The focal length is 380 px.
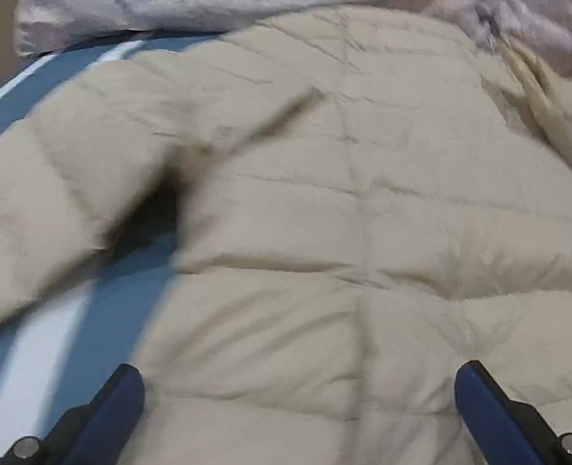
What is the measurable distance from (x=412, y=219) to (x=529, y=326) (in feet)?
0.209

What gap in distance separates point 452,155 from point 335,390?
0.138 m

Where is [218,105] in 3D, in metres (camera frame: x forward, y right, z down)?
(0.187, -0.035, -0.067)

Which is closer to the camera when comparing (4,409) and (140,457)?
(140,457)

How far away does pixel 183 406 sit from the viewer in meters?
0.094

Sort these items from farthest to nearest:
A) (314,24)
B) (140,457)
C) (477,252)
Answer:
(314,24)
(477,252)
(140,457)

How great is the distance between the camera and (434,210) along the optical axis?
0.150 meters

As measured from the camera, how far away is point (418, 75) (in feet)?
0.814

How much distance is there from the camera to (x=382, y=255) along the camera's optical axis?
13.4cm

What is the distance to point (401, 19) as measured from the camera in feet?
0.982

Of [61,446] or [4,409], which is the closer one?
[61,446]

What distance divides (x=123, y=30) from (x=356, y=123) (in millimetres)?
347

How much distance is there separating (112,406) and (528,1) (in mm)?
530

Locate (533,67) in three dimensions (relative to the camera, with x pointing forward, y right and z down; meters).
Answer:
(0.210, 0.177, -0.125)

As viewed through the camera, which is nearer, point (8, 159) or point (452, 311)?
point (452, 311)

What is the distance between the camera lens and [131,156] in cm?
14.2

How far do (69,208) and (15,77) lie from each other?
362 millimetres

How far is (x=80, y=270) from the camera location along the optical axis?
0.157 m

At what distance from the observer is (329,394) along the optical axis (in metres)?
0.100

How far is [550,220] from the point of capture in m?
0.147

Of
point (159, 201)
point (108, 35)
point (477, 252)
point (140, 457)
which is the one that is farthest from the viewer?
point (108, 35)

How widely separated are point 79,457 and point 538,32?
0.521 meters

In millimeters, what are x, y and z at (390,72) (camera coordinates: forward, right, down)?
(250, 75, -118)
